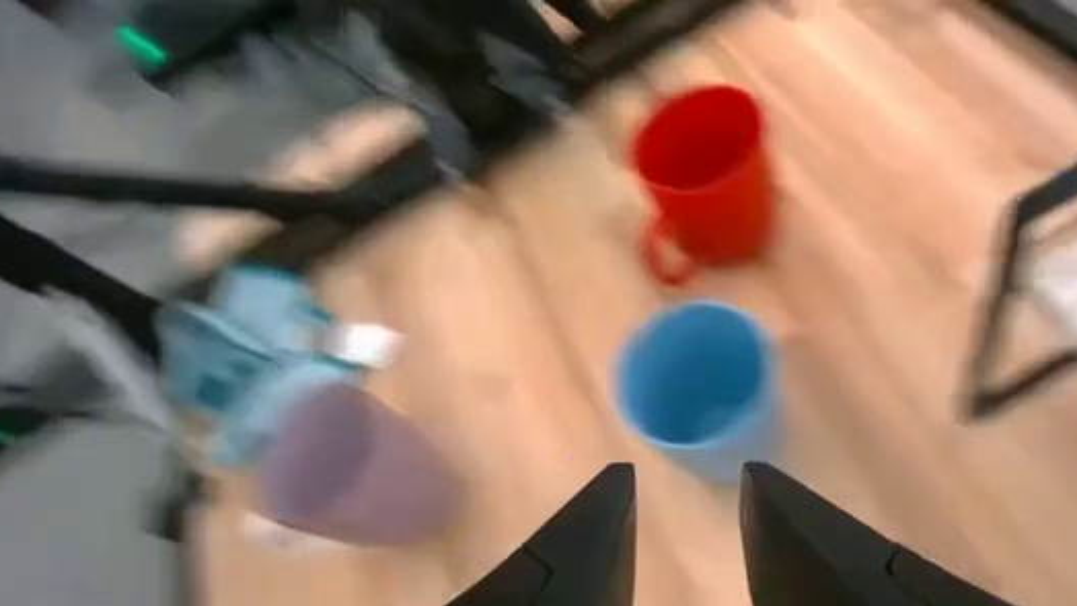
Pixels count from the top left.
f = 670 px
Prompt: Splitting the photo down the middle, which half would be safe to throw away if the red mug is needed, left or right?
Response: left

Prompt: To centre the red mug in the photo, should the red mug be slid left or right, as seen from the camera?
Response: left

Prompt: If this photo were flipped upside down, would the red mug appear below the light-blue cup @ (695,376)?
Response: yes

